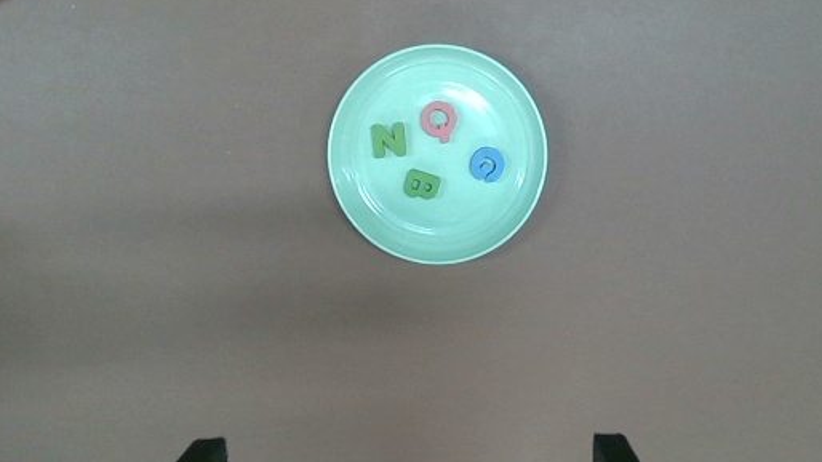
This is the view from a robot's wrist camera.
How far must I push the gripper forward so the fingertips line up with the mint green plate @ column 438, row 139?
0.426 m
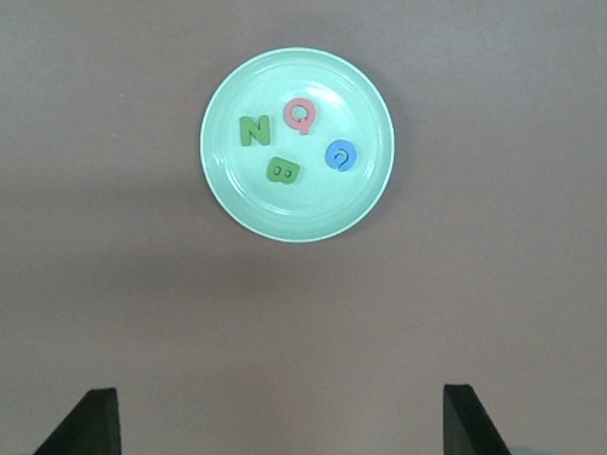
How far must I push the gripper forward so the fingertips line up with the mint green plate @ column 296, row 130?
0.428 m
